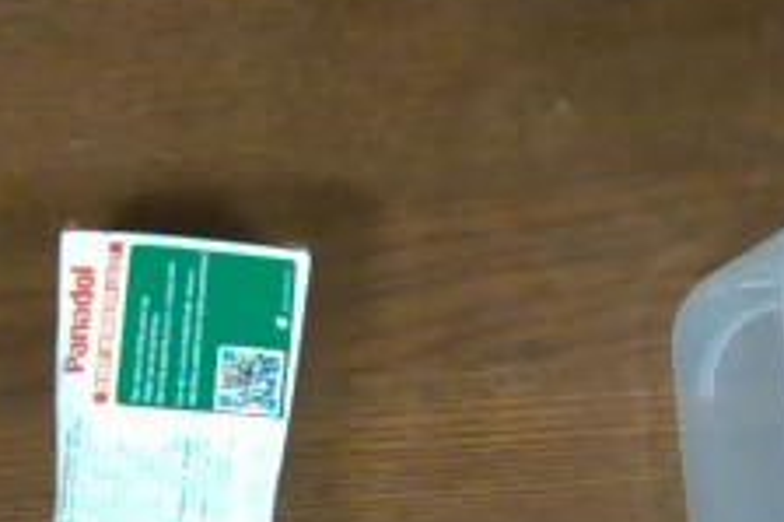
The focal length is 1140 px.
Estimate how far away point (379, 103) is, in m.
0.268
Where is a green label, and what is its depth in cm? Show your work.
Position in the image: (204, 299)
Edges: (125, 323), (292, 339)
Size in pixels = √((292 - 125)² + (339 - 323)²) = 168 px
Real size ≈ 3.4 cm
Distance = focal length · real size / size in pixels = 1140 · 3.4 / 168 = 23.1 cm
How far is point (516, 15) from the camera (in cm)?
27.2
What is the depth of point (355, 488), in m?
0.260
